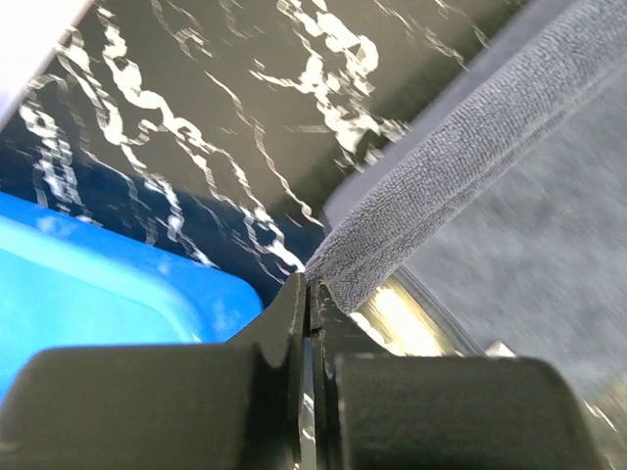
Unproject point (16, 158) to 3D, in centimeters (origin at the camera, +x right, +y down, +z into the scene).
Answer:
(-29.4, -7.9, 37.1)

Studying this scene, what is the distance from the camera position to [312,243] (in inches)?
11.15

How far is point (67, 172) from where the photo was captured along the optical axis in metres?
0.35

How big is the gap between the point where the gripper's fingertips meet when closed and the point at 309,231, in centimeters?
13.6

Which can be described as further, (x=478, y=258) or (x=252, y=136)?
(x=252, y=136)

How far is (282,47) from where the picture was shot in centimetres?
27.5

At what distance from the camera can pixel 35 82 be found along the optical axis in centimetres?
35.2

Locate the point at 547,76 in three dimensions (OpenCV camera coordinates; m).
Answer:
(0.086, -0.060, 0.140)

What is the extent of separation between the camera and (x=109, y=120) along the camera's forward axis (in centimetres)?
33.0

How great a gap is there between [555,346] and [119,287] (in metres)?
0.25

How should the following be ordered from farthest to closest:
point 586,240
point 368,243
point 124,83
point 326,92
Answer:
1. point 124,83
2. point 326,92
3. point 586,240
4. point 368,243

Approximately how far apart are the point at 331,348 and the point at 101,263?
15.2 cm

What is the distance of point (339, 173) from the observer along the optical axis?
27.1 cm

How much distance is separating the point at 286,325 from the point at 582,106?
0.23 meters

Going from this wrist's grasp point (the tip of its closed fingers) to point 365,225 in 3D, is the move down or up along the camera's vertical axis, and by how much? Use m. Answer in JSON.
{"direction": "up", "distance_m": 0.024}

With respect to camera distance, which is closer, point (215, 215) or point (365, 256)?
point (365, 256)

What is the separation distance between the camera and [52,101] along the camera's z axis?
0.35 m

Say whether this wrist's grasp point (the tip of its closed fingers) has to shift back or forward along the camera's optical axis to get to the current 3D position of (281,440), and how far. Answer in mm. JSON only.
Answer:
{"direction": "back", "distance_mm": 85}

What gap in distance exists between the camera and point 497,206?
23.9 cm

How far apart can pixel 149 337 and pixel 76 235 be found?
0.11 m

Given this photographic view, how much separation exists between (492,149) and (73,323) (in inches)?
15.28

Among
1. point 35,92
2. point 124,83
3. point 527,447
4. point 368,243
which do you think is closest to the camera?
point 527,447

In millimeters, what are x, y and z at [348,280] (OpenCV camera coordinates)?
(13, 16, 149)

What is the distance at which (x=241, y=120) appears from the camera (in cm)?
29.1

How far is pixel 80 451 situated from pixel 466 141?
0.472 feet

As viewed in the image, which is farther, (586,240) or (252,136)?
(252,136)

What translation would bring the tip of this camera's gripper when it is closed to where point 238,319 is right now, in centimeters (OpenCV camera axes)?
(-5.0, 3.6, 11.0)
